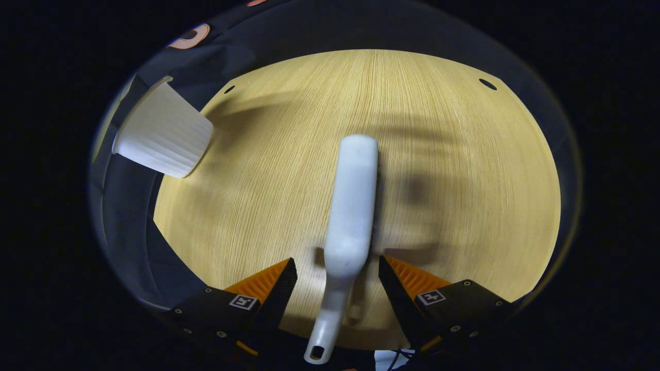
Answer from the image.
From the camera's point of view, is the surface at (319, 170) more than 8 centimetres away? Yes.
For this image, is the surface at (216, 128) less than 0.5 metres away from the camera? Yes.
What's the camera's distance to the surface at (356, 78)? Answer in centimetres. 23.5 centimetres.
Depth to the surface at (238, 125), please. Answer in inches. 10.6 inches.
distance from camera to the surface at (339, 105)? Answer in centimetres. 21.7 centimetres.
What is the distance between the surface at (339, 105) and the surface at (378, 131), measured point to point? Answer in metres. 0.082 metres.
